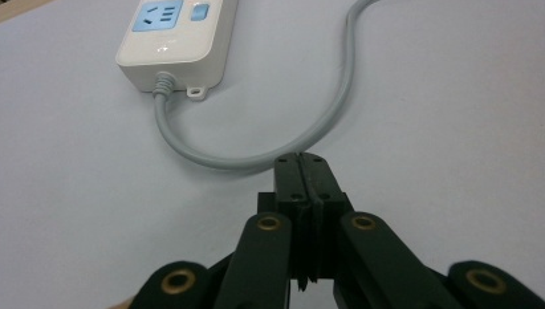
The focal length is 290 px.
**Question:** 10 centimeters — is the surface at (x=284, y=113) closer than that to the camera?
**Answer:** no

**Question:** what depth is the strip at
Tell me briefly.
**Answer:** Estimated at 20.3 centimeters.

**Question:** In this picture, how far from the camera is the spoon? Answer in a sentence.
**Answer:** I can't answer that: there isn't a spoon in the photo.

